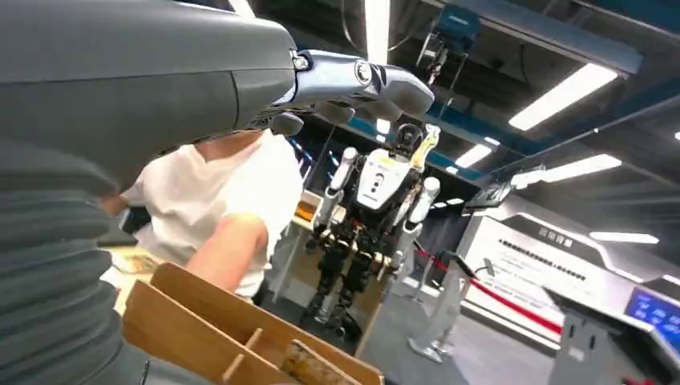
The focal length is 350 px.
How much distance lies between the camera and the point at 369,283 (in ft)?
7.972

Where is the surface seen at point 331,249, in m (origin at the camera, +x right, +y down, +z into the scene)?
(-0.050, 0.369, 2.341)

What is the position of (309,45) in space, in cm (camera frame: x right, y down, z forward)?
(-39.7, -203.7, 472.9)

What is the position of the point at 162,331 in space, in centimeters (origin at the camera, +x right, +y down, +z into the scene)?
(-12.6, 9.7, 24.6)

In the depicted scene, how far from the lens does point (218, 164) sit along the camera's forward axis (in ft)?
2.884

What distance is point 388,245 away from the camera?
87.63 inches

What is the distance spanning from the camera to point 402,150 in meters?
2.258

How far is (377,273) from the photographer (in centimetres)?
236.2

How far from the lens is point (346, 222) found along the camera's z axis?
231.2 cm

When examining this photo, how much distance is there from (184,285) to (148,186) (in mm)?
761

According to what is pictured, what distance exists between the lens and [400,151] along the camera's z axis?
225.8 centimetres

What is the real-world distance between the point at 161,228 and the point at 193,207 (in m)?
0.110

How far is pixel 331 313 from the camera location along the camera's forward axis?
239.5cm

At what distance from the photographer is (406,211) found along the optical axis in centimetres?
217.1
